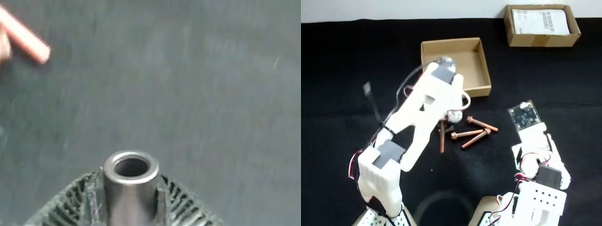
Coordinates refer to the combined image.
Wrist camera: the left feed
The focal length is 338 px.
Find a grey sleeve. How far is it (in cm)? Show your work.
Pixel: (130, 211)
Endpoints: (106, 203), (157, 203)
Size in the image = 157 − 106 = 51 px
Real size ≈ 1.8 cm
Distance from the camera = focal length × real size / size in the image = 338 × 1.8 / 51 = 11.9 cm
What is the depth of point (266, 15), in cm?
26.5
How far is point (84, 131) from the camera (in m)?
0.20
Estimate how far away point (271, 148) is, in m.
0.26
